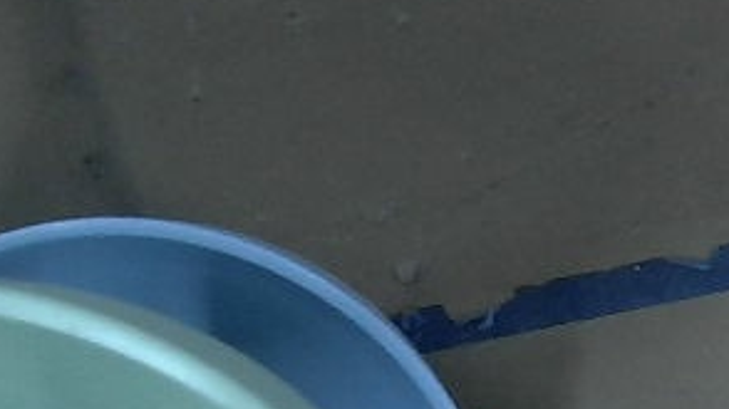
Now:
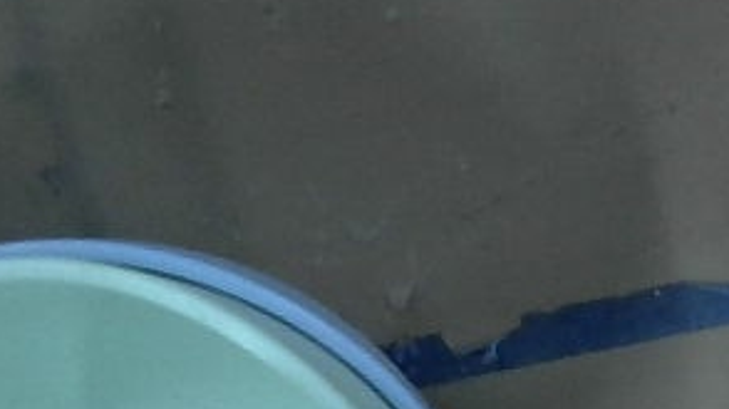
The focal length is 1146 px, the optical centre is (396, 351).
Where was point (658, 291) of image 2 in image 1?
[637, 266]
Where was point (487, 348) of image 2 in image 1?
[484, 317]
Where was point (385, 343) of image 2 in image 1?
[393, 312]
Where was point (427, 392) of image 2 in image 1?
[431, 357]
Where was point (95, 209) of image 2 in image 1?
[132, 192]
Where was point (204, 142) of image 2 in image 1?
[232, 132]
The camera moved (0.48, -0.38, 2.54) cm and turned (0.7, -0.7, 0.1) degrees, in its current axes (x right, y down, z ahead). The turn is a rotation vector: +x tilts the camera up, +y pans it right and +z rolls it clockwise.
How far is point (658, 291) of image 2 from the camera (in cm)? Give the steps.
Same point in image 1: (637, 266)
Lens distortion: small
Corrected for the turn = (637, 266) rotated by (-0.7, 0.7, -0.1) degrees = (651, 279)
Disparity in y = 279 − 291 = -12 px
Pixels from centre = 279 − 351 = -72 px
Depth = (focal length × move down − pixels from centre × move ahead) ÷ disparity = (1146 × (-0.38) − (-72) × 2.54) ÷ (-12) = (-435.48 − (-182.88)) ÷ (-12) = -252.6 ÷ (-12) = 21.1 cm
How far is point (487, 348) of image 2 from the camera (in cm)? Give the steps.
Same point in image 1: (484, 317)
Lens distortion: small
Corrected for the turn = (484, 317) rotated by (-0.7, 0.7, -0.1) degrees = (498, 331)
Disparity in y = 331 − 348 = -17 px
Pixels from centre = 331 − 351 = -20 px
Depth = (focal length × move down − pixels from centre × move ahead) ÷ disparity = (1146 × (-0.38) − (-20) × 2.54) ÷ (-17) = (-435.48 − (-50.8)) ÷ (-17) = -384.68 ÷ (-17) = 22.6 cm
